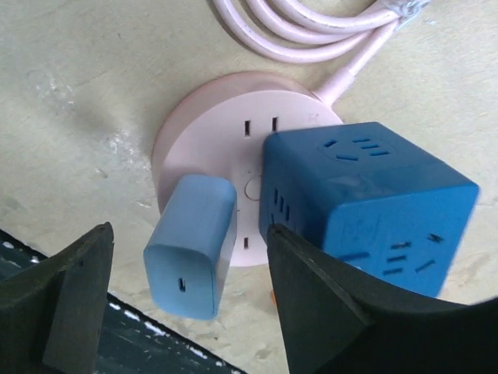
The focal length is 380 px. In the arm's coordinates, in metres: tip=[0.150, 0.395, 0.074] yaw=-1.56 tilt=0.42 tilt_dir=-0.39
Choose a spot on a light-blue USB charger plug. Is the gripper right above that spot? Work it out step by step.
Light-blue USB charger plug: at (187, 252)
Where the gripper would land: (191, 236)
Error right in the image ≈ -0.003 m
Error up in the image ≈ 0.002 m
Image right, in the arm's axes = (cos(yaw), sin(yaw)) = (cos(-1.56), sin(-1.56)) = (0.011, -1.000)
Image up, in the arm's axes = (-sin(yaw), cos(yaw)) = (1.000, 0.011)
Move = error right × image right + error up × image up = -0.003 × (0.011, -1.000) + 0.002 × (1.000, 0.011) = (0.002, 0.003) m
Target = tip + move = (0.150, 0.395) + (0.002, 0.003) = (0.152, 0.398) m
Distance to move = √(0.002² + 0.003²) = 0.004 m
Lined up (within 0.02 m)? 0.004 < 0.02, so yes
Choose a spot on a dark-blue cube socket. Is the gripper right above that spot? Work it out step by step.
Dark-blue cube socket: at (364, 194)
Where the gripper would land: (191, 236)
Error right in the image ≈ 0.055 m
Error up in the image ≈ 0.025 m
Image right, in the arm's axes = (cos(yaw), sin(yaw)) = (cos(-1.56), sin(-1.56)) = (0.011, -1.000)
Image up, in the arm's axes = (-sin(yaw), cos(yaw)) = (1.000, 0.011)
Move = error right × image right + error up × image up = 0.055 × (0.011, -1.000) + 0.025 × (1.000, 0.011) = (0.026, -0.055) m
Target = tip + move = (0.150, 0.395) + (0.026, -0.055) = (0.176, 0.340) m
Distance to move = √(0.026² + (-0.055)²) = 0.061 m
Lined up (within 0.02 m)? 0.061 ≥ 0.02, so no
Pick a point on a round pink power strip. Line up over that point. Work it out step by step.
Round pink power strip: at (252, 104)
Where the gripper would land: (191, 236)
Error right in the image ≈ 0.032 m
Error up in the image ≈ 0.043 m
Image right, in the arm's axes = (cos(yaw), sin(yaw)) = (cos(-1.56), sin(-1.56)) = (0.011, -1.000)
Image up, in the arm's axes = (-sin(yaw), cos(yaw)) = (1.000, 0.011)
Move = error right × image right + error up × image up = 0.032 × (0.011, -1.000) + 0.043 × (1.000, 0.011) = (0.043, -0.032) m
Target = tip + move = (0.150, 0.395) + (0.043, -0.032) = (0.193, 0.363) m
Distance to move = √(0.043² + (-0.032)²) = 0.054 m
Lined up before the move (within 0.02 m)? 0.054 ≥ 0.02, so no
